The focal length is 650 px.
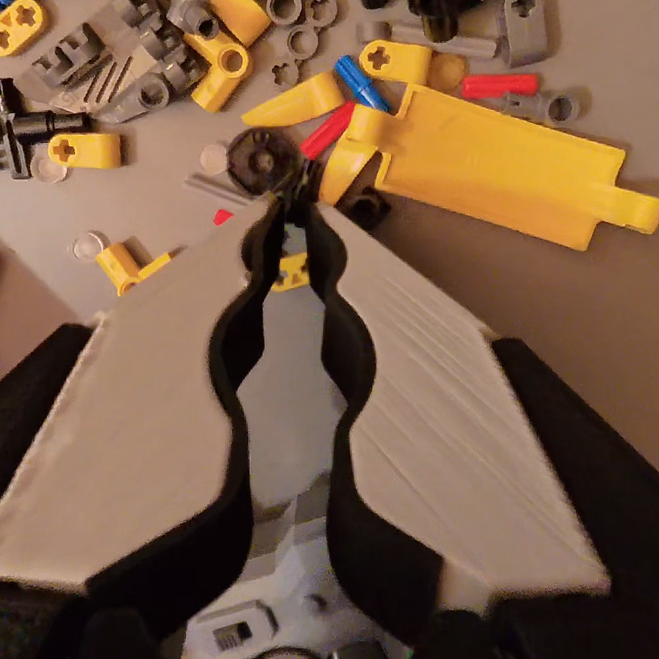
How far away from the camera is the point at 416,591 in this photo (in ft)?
0.235

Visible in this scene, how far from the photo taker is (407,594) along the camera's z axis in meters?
0.073

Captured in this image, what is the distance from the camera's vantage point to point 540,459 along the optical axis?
0.080 meters

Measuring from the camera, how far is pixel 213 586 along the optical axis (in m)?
0.075

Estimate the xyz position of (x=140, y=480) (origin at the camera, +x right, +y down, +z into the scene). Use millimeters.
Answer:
(-22, 17, 75)

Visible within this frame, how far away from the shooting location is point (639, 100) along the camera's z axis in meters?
0.148

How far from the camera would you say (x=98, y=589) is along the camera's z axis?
64mm

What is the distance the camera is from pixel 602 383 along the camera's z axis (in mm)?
169

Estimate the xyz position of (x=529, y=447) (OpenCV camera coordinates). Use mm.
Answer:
(24, 14, 81)

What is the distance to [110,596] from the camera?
0.065m

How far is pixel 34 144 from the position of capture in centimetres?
14.9
